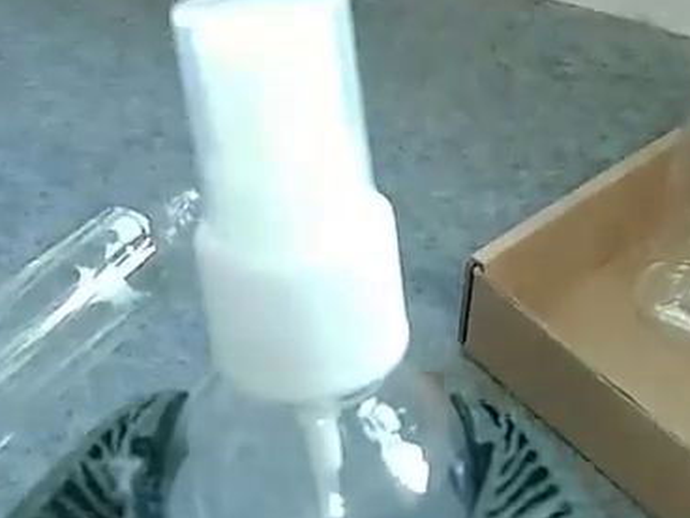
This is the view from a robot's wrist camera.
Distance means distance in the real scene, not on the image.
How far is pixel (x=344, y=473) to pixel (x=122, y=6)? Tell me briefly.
roughly 42.0 centimetres
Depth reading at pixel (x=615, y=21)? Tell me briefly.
44.4 centimetres from the camera.
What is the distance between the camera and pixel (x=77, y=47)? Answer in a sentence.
I'd say 43.9 centimetres.
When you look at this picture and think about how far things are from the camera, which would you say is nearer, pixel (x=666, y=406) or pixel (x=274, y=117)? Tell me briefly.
pixel (x=274, y=117)
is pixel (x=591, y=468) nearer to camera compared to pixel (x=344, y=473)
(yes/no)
No
